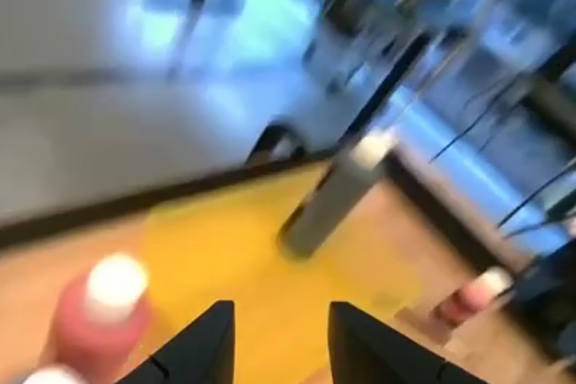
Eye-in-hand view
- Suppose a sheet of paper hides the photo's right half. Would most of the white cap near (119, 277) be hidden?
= no
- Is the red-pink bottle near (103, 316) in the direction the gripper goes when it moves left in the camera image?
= yes
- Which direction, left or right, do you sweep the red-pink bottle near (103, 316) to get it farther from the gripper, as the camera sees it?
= left
